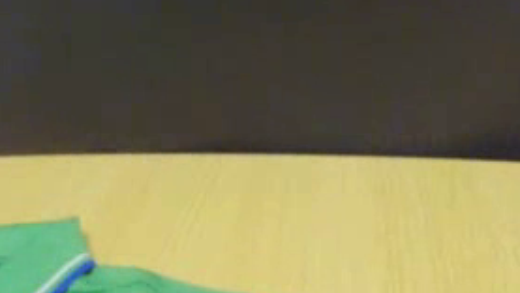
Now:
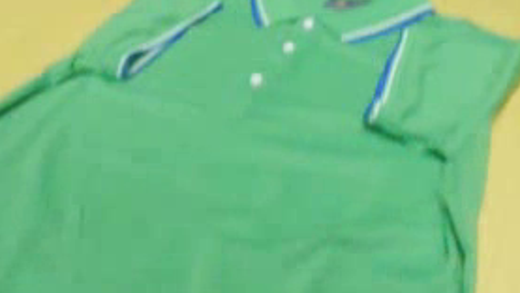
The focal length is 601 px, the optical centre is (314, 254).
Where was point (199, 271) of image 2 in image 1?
out of view
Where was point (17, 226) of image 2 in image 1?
out of view
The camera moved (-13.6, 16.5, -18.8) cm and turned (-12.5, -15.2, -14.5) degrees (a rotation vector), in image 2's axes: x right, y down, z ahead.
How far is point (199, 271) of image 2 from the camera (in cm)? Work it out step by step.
In image 1: out of view, so can't triangulate
Depth ≈ 29.9 cm
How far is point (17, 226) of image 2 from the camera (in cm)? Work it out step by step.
In image 1: out of view, so can't triangulate
Depth ≈ 31.7 cm
